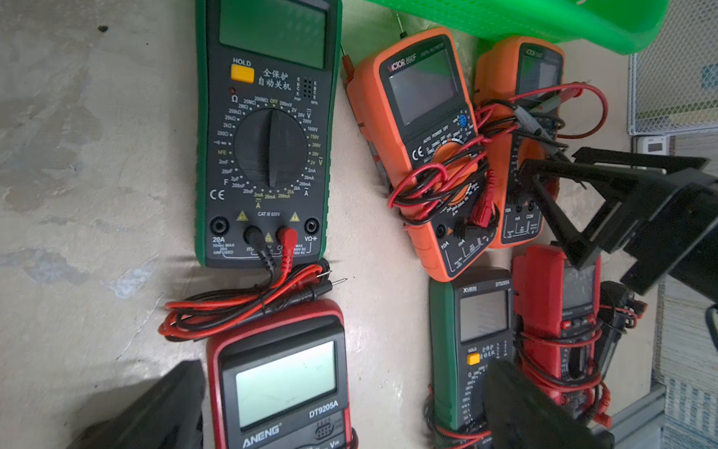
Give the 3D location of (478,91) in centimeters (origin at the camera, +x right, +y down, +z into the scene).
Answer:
(10.7, -11.3, 26.7)

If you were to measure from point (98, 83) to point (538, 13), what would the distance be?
0.837ft

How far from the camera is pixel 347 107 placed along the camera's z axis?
22.0cm

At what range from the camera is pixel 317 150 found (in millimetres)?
184

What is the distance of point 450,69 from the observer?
0.212 meters

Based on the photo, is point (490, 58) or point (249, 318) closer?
point (249, 318)

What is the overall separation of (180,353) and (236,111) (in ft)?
0.459

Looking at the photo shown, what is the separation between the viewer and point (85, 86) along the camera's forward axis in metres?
0.145

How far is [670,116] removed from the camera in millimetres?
399

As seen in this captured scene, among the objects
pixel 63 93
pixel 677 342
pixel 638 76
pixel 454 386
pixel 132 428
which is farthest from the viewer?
pixel 677 342

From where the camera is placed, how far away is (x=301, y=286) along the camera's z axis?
0.198m

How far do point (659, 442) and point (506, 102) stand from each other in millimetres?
690

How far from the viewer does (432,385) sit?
0.290m

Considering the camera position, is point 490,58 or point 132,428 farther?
point 490,58

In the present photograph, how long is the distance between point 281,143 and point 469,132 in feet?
0.466

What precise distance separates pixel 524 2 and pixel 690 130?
421 millimetres

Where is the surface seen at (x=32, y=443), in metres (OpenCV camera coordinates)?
(-0.168, 0.106, 0.151)

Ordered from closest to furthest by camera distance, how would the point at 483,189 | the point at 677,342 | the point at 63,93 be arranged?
the point at 63,93 < the point at 483,189 < the point at 677,342

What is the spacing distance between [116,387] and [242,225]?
11.1cm

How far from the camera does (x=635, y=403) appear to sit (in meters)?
0.517

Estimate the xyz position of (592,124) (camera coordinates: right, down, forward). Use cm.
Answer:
(29.8, -12.0, 38.8)

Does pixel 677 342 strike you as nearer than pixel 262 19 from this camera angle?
No

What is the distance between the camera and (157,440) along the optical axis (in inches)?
2.92
